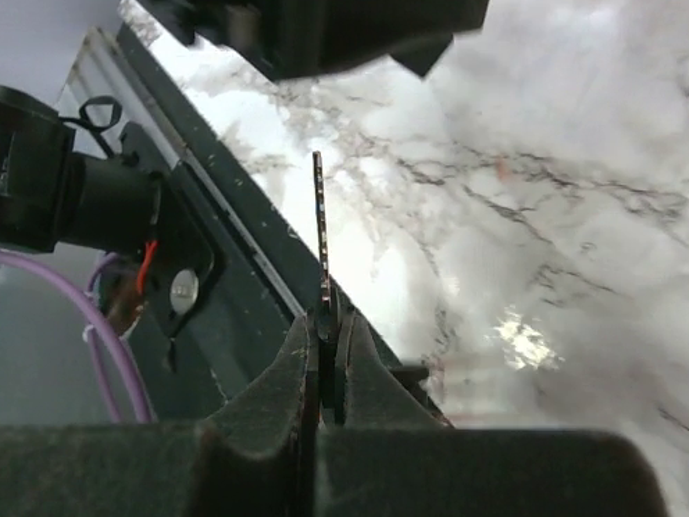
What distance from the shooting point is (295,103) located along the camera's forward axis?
32.2 centimetres

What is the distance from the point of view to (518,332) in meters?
0.205

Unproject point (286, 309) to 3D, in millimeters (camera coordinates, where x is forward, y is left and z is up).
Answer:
(299, 31, -28)

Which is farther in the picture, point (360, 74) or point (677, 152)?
point (360, 74)

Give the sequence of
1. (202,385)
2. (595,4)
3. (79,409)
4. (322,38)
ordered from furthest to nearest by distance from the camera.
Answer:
(79,409)
(202,385)
(595,4)
(322,38)

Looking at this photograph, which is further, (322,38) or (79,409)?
(79,409)

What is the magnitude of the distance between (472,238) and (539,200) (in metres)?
0.031

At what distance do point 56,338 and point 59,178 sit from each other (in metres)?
0.218

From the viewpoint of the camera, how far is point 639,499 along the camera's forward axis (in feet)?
0.101

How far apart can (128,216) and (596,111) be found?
0.979 ft

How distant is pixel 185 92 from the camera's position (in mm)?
416

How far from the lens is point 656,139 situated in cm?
18.3

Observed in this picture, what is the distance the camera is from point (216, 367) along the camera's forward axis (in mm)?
327

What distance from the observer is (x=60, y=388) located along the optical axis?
0.471 m

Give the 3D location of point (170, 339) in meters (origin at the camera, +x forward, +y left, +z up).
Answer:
(0.366, 0.116, -0.054)

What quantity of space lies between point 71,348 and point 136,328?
0.369 ft

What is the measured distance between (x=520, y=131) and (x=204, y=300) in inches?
8.65

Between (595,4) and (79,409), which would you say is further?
(79,409)

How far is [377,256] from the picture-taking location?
260 millimetres

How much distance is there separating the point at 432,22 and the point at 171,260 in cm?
26.8

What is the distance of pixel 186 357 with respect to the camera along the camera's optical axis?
34.8 cm

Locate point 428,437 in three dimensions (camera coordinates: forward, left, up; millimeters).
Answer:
(34, -5, -11)

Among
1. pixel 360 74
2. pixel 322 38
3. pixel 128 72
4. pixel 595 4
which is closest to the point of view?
pixel 322 38
